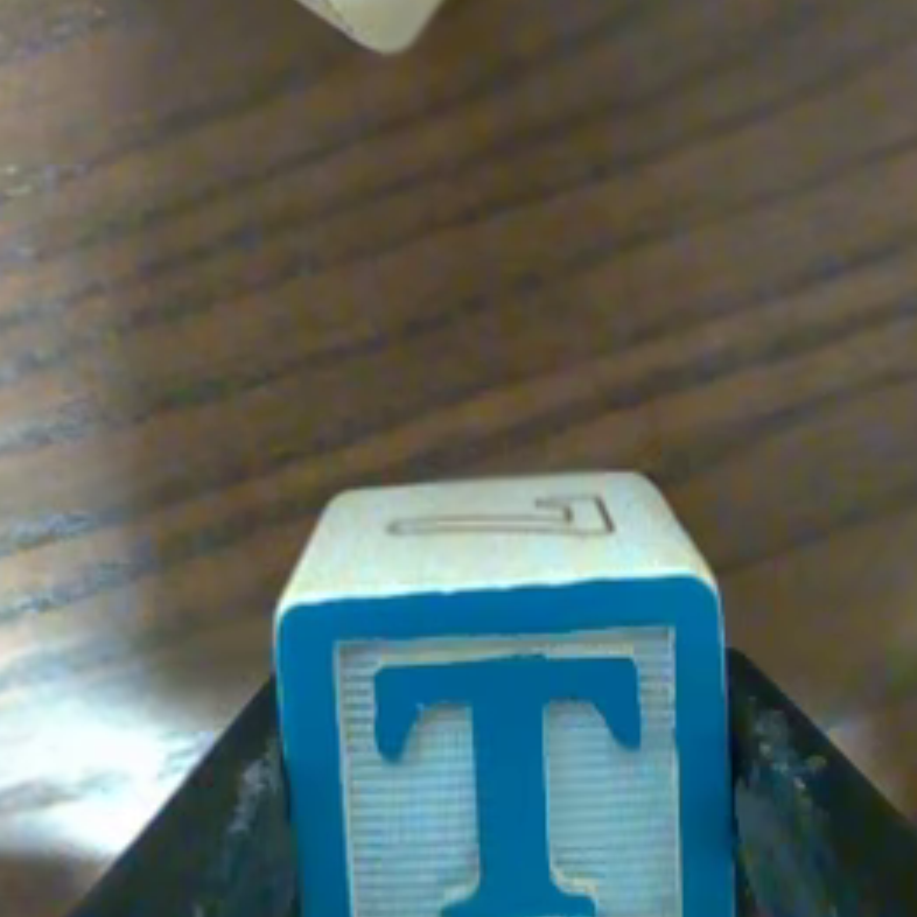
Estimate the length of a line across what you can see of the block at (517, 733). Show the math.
Actual size: about 3.1 cm
Opposite edges: (283, 746), (727, 723)
Apparent size = sqrt((727 - 283)^2 + (746 - 723)^2) = 445 px
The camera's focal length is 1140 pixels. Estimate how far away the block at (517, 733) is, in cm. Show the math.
Depth = focal length * actual size / apparent size = 1140 * 3.1 / 445 = 7.9 cm
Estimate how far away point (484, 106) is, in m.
0.101
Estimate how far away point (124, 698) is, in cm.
10.7
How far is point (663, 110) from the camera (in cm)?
10.1
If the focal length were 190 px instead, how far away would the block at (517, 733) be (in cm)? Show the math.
Depth = focal length * actual size / apparent size = 190 * 3.1 / 445 = 1.3 cm
